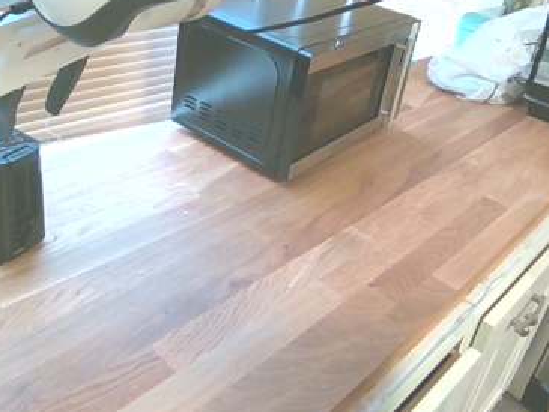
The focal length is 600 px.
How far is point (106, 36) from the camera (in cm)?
44.3
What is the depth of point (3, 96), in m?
0.611
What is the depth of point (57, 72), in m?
0.703
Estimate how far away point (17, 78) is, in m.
0.577
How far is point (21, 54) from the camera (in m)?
0.556
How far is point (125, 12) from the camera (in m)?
0.423
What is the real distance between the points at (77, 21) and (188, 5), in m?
0.103
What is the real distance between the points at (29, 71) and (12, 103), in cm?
5.0
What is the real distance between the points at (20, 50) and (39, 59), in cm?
4.2
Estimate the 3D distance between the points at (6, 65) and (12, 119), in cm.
11.1
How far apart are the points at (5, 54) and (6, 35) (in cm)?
1.8
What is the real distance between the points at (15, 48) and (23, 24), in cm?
2.3
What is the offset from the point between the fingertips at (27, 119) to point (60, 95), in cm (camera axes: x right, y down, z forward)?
3.2, -2.9, 1.9
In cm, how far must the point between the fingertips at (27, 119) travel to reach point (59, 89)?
5.0
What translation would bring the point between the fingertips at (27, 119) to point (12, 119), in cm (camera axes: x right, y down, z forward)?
0.7, 0.0, -5.7
